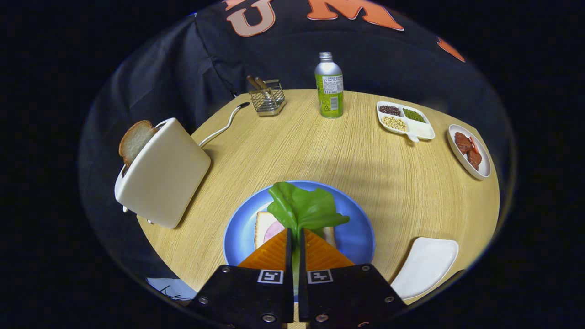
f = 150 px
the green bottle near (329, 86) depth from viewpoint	27.5 centimeters
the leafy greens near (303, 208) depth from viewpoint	16.0 centimeters
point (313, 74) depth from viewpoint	52.9 centimeters
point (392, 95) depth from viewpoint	43.1 centimeters
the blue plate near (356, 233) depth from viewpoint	16.6 centimeters
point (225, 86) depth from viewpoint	69.3 centimeters
